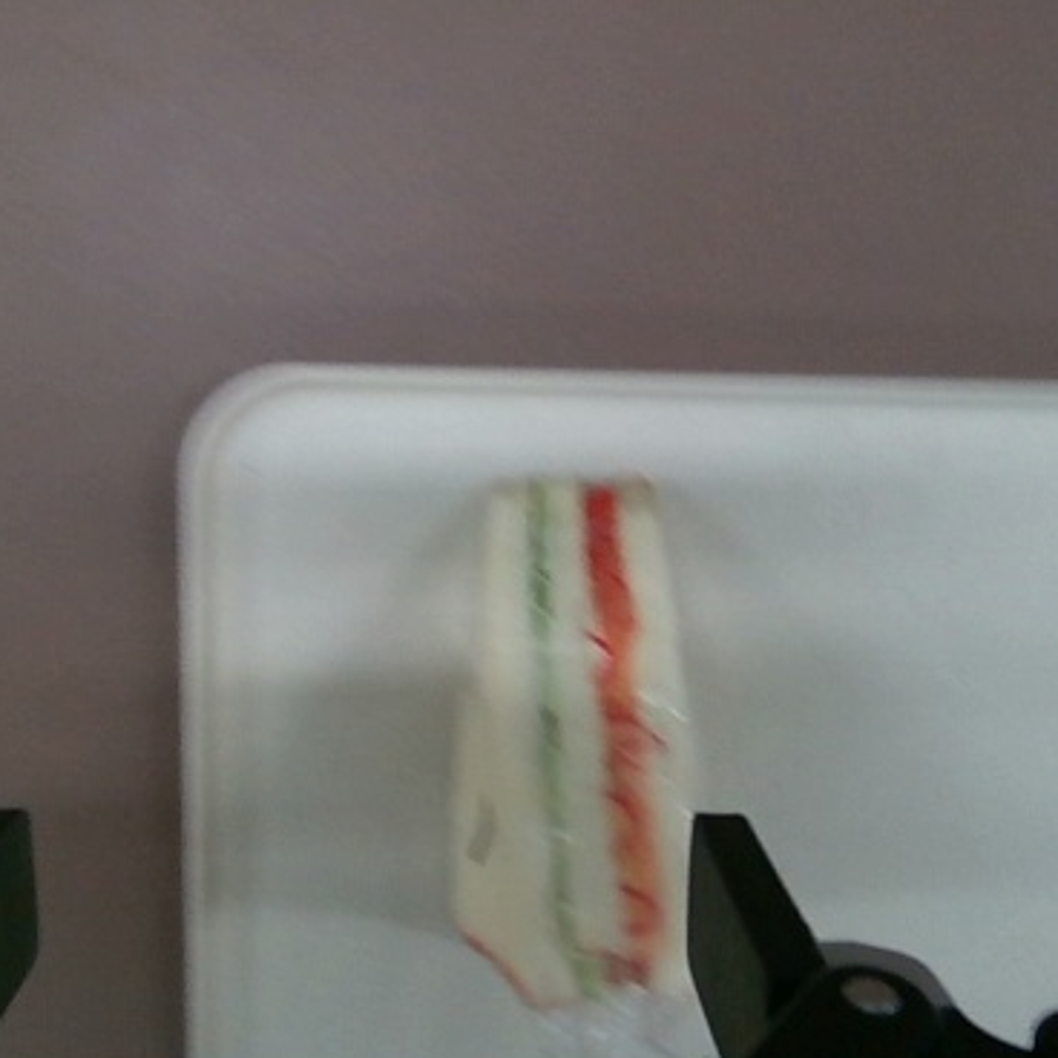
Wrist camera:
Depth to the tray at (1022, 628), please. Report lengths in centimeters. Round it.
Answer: Depth: 36 centimeters.
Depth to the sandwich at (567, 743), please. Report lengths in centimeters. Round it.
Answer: Depth: 30 centimeters.
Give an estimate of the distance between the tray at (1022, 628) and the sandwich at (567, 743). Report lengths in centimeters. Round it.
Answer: Estimated: 17 centimeters.
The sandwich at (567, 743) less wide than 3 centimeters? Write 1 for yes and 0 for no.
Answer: 0
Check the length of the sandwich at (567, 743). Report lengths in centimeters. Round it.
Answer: It comes to about 15 centimeters.
